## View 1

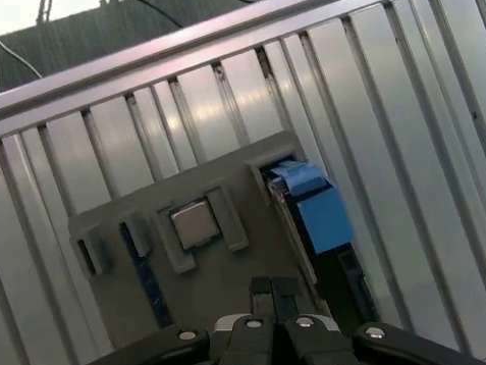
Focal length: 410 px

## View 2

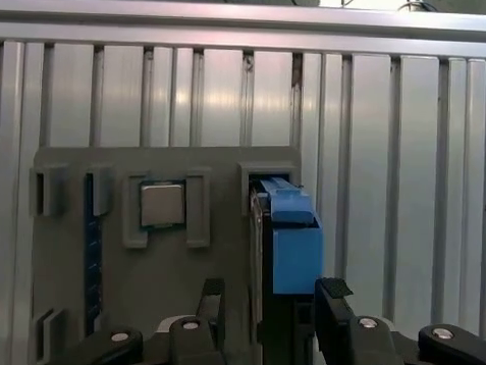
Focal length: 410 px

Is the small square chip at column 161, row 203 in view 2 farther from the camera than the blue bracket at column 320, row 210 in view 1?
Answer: yep
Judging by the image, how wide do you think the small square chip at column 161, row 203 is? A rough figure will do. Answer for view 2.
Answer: 3 centimeters
